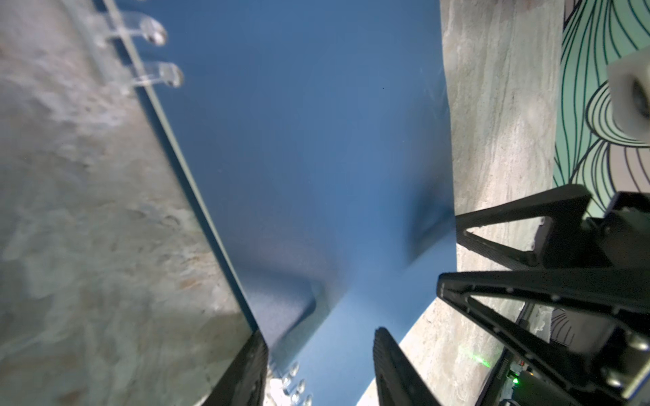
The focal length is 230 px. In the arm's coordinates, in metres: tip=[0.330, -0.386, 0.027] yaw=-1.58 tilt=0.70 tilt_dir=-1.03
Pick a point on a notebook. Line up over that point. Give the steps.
Notebook: pixel (292, 96)
Where the gripper would land: (301, 315)
Gap right in the image ≈ -0.008 m
Gap up in the image ≈ 0.090 m
Image right, in the arm's axes = (cos(yaw), sin(yaw)) = (cos(-1.58), sin(-1.58)) = (-0.009, -1.000)
Image up, in the arm's axes = (-sin(yaw), cos(yaw)) = (1.000, -0.009)
Move = gap right × image right + gap up × image up = -0.008 × (-0.009, -1.000) + 0.090 × (1.000, -0.009) = (0.090, 0.007) m
New position = tip + move = (0.330, -0.386) + (0.090, 0.007) = (0.420, -0.379) m
Length of the move = √(0.090² + 0.007²) = 0.090 m
Lined up before the move (within 0.02 m)? 0.090 ≥ 0.02, so no
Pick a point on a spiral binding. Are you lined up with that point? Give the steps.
Spiral binding: pixel (102, 27)
Where the gripper would land: (301, 315)
Gap right in the image ≈ -0.061 m
Gap up in the image ≈ 0.098 m
Image right, in the arm's axes = (cos(yaw), sin(yaw)) = (cos(-1.58), sin(-1.58)) = (-0.009, -1.000)
Image up, in the arm's axes = (-sin(yaw), cos(yaw)) = (1.000, -0.009)
Move = gap right × image right + gap up × image up = -0.061 × (-0.009, -1.000) + 0.098 × (1.000, -0.009) = (0.099, 0.060) m
New position = tip + move = (0.330, -0.386) + (0.099, 0.060) = (0.429, -0.326) m
Length of the move = √(0.099² + 0.060²) = 0.116 m
Lined up (within 0.02 m)? 0.116 ≥ 0.02, so no
